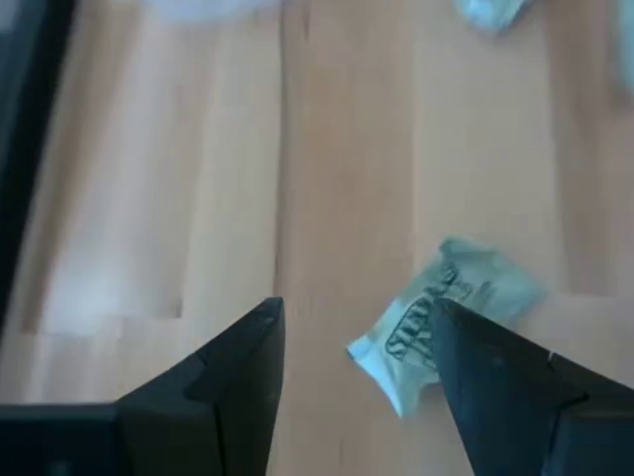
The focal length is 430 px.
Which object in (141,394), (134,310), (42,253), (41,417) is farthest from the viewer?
(42,253)

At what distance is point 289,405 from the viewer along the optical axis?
0.141 meters

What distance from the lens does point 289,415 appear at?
0.459 ft

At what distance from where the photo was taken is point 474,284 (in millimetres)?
129

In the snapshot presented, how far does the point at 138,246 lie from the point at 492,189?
0.458ft

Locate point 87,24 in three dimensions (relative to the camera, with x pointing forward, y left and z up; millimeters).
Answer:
(230, 123, 115)

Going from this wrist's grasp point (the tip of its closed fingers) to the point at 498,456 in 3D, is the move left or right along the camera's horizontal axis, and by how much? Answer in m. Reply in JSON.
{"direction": "right", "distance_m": 0.021}

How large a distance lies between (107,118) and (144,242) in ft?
0.234

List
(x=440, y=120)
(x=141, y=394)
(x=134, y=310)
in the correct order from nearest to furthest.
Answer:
(x=141, y=394) < (x=440, y=120) < (x=134, y=310)

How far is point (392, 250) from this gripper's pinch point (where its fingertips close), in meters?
0.038

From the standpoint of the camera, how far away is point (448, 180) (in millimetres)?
140

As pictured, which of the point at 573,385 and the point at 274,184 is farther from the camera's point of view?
the point at 274,184

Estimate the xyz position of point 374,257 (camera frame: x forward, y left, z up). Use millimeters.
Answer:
(143, -19, -6)

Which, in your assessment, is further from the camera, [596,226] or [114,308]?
[114,308]

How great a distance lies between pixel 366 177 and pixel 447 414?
0.263ft

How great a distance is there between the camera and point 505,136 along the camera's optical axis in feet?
0.450

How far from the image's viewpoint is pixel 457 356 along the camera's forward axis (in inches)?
3.49

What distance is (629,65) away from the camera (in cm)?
12.8

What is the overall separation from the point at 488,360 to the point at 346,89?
11.8cm

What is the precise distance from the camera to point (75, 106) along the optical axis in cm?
21.7

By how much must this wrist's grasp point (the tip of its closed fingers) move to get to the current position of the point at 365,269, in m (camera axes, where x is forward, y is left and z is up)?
(0.034, -0.005, 0.010)

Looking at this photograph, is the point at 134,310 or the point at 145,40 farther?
the point at 145,40

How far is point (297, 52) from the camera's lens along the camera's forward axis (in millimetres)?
175

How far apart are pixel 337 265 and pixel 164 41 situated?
143 millimetres

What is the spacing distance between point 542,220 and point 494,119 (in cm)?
3.7

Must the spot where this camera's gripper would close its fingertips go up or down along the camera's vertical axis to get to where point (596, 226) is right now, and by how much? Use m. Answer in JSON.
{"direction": "up", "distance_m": 0.023}

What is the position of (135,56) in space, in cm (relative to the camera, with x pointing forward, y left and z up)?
(21.0, 8.9, 8.9)
